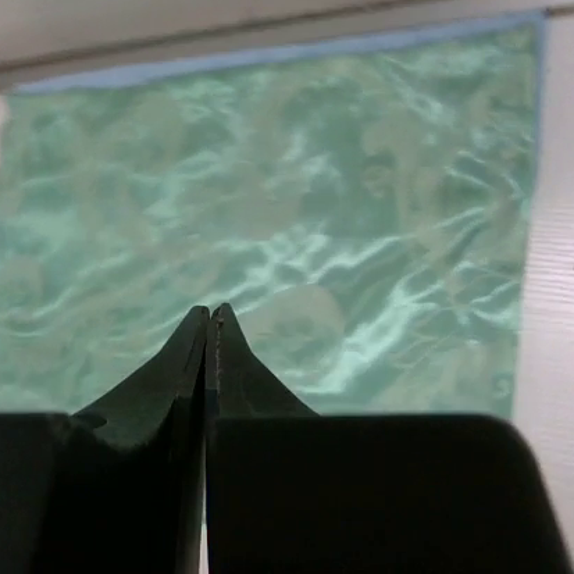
The gripper must shift which way to line up with the placemat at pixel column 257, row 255, left or right? Reply in plain English.

Should be right.

How much reach is still needed along the approach axis to get level with the placemat? Reply in plain English.

Close to 191mm.

